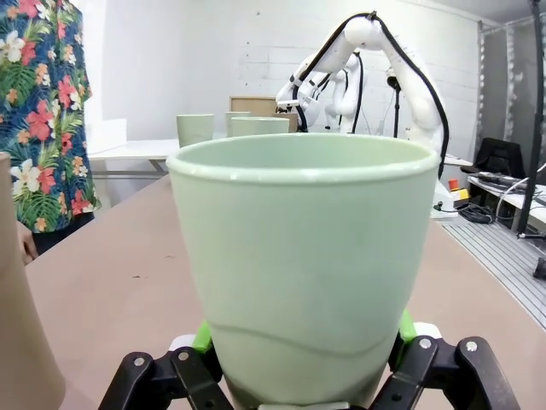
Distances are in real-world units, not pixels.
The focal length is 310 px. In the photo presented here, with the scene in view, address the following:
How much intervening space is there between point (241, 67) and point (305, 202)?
12.368 feet

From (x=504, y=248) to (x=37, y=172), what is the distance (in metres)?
1.214

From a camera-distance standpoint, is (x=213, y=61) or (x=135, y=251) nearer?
(x=135, y=251)

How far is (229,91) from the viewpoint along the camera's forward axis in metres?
3.498

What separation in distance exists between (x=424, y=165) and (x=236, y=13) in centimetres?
392.5

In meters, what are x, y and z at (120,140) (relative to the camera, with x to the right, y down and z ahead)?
(-0.823, -0.377, 1.490)

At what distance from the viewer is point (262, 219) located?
6.0cm

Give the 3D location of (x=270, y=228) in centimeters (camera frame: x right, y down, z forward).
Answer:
(-0.1, 0.3, 6.0)

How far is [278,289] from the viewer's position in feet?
0.218

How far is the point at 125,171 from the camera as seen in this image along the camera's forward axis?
144.3 centimetres

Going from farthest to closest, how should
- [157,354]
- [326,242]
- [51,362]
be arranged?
[157,354] → [51,362] → [326,242]

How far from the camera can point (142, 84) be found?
227.1 centimetres

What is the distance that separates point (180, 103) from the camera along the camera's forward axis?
3.237 meters

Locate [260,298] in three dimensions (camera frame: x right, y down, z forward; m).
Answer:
(-0.003, 0.020, 0.069)

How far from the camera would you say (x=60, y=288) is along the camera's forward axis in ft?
0.909

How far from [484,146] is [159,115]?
3.247m

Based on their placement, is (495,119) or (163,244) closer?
(163,244)

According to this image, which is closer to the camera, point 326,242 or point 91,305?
point 326,242

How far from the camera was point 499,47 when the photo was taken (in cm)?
260.1

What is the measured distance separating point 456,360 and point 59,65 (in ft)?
2.740

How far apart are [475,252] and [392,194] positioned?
839 millimetres

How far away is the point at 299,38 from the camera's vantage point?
3244 mm

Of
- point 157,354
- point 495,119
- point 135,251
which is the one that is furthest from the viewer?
point 495,119
